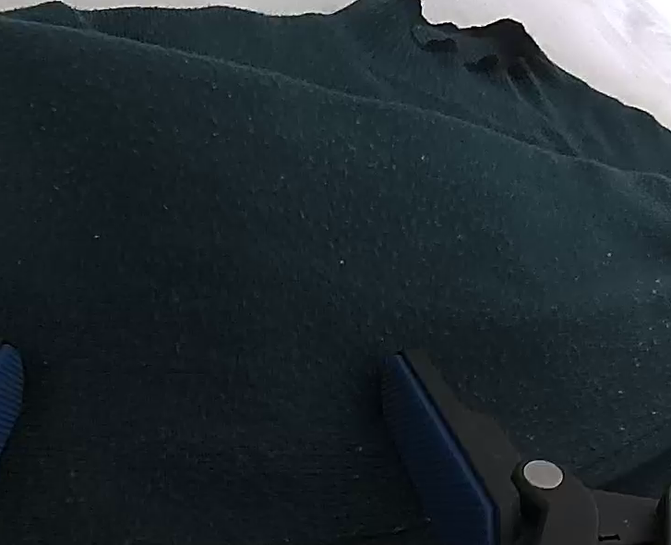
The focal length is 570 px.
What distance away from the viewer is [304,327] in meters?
0.122

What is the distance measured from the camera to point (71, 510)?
0.085 meters

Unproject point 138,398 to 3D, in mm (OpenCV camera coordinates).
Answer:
(-36, 24, 101)

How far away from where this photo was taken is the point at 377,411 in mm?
118

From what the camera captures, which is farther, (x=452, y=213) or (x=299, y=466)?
(x=452, y=213)

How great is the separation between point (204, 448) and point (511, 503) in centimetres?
5.5

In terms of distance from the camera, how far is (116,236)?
0.117 metres

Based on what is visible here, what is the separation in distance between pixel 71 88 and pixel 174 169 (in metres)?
0.036

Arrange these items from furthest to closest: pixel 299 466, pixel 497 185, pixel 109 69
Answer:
pixel 497 185, pixel 109 69, pixel 299 466

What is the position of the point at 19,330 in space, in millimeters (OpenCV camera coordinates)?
(-61, 13, 100)

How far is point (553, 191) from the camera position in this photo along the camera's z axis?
197 millimetres

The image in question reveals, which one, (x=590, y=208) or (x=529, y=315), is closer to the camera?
(x=529, y=315)

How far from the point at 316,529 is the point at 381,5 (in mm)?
245

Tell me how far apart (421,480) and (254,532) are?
0.101 feet

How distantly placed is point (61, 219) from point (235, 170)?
0.044 m

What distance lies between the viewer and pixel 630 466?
0.141 metres

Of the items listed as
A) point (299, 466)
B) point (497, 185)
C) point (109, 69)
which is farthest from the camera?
point (497, 185)

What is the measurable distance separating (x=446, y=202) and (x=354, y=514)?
3.62 inches

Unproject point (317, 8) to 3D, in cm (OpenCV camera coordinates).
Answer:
(-0.5, -12.5, 25.4)

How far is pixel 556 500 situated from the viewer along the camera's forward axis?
7.3 cm

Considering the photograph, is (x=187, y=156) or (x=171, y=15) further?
(x=171, y=15)

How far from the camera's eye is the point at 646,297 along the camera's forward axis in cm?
18.1

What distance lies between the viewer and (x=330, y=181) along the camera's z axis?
148 mm
